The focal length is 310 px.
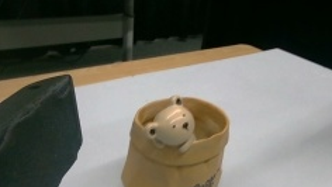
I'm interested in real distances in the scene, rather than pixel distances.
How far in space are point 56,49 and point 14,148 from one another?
2.322 m

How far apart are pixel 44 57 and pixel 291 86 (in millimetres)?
2019

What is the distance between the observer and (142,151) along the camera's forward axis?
0.227 meters

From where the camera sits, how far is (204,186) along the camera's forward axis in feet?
0.788

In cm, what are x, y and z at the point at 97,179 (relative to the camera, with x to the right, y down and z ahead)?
(-6.1, 7.9, 28.9)

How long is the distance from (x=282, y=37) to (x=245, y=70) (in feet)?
2.677

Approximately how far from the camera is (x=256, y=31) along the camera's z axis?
1408 millimetres

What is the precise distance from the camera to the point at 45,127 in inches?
3.08

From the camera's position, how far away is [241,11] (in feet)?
4.742

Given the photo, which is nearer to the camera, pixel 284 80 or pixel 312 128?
pixel 312 128

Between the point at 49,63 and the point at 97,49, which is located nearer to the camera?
the point at 49,63

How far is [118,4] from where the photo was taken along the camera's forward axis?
2201mm

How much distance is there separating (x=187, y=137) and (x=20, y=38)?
66.07 inches

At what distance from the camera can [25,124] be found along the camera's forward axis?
0.072 metres

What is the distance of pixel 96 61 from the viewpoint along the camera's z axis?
7.439ft

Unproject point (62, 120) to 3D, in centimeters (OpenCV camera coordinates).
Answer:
(-2.7, 0.7, 8.5)

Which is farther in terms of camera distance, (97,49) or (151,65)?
(97,49)
